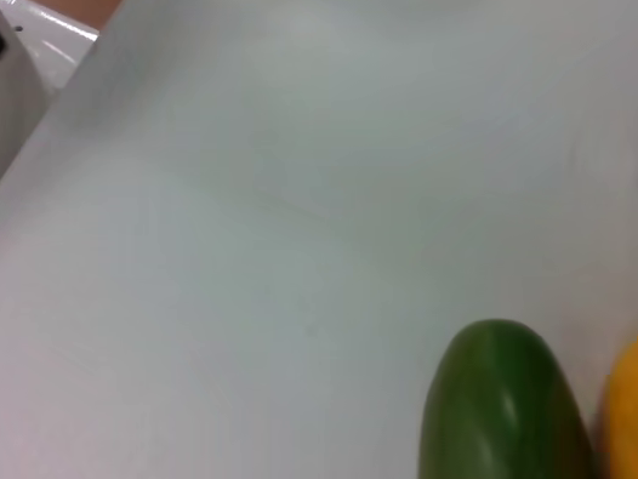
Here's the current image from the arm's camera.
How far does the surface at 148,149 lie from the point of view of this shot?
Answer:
about 0.227 metres
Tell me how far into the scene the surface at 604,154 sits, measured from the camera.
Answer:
about 0.233 metres
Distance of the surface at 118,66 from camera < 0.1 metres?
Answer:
no
